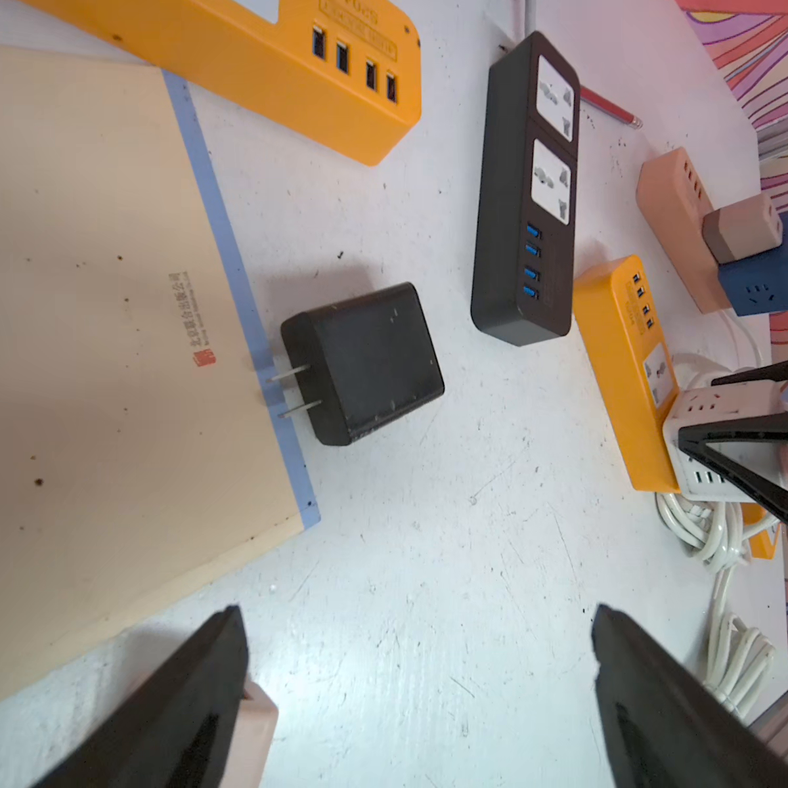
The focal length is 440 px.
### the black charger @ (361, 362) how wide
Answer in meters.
0.055 m or so.

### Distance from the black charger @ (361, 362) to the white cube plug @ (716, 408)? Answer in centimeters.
That's roughly 24.2 cm.

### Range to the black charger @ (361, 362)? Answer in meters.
I'd estimate 0.164 m.

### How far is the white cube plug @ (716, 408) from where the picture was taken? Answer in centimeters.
Maybe 28.0 cm.

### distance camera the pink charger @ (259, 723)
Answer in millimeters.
Roughly 132 mm from the viewpoint.

